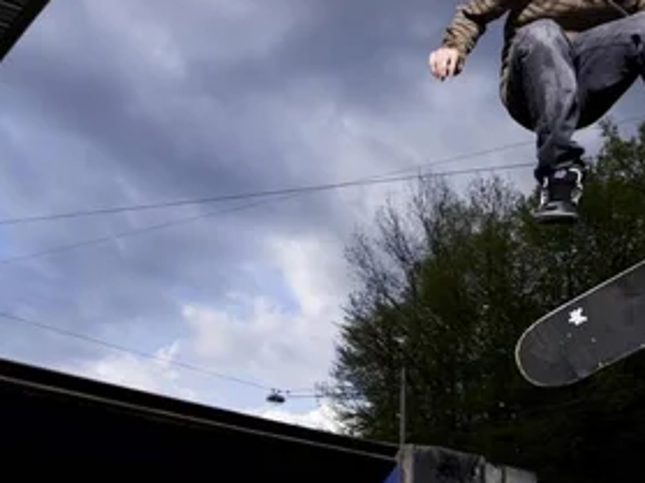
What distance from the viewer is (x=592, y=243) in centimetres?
2726

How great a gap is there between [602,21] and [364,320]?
33.4 meters

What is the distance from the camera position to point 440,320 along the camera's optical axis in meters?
34.0

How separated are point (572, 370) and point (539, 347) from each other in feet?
0.59

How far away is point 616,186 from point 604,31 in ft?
74.1

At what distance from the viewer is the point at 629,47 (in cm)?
359

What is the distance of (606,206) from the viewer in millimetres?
23717

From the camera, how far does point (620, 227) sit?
26.5 metres

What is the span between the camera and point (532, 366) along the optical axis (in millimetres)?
3792

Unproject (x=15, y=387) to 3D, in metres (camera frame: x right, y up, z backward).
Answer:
(-0.76, -0.36, -2.50)

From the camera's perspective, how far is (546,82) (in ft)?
11.7

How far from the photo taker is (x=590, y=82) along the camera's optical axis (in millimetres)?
3669

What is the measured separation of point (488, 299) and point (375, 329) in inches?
210

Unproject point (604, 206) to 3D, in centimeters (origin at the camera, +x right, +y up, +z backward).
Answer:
(701, 86, -2359)

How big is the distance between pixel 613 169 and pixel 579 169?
23.8 metres

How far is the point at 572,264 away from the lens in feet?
90.3

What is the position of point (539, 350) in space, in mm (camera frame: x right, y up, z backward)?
(864, -431, -3795)
